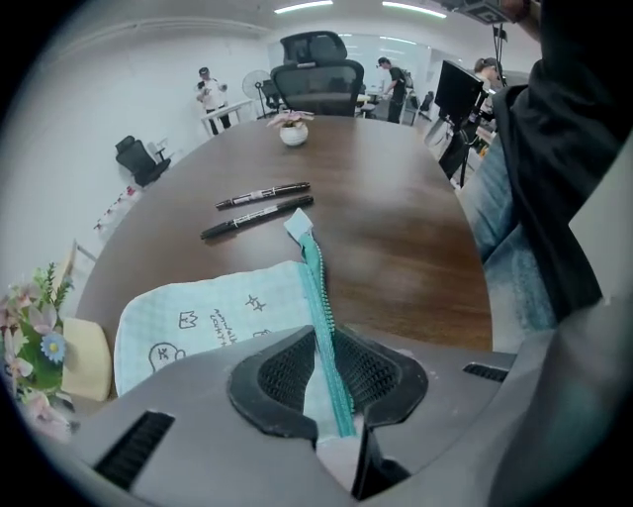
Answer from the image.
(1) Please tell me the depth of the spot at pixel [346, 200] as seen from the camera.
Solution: about 19.4 centimetres
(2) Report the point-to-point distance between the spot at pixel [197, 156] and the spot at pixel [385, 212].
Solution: about 55.6 centimetres
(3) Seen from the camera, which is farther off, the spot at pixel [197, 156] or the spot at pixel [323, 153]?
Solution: the spot at pixel [197, 156]
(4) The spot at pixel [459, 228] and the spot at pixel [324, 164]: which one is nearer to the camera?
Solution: the spot at pixel [459, 228]
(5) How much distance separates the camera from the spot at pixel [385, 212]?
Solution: about 18.4 centimetres
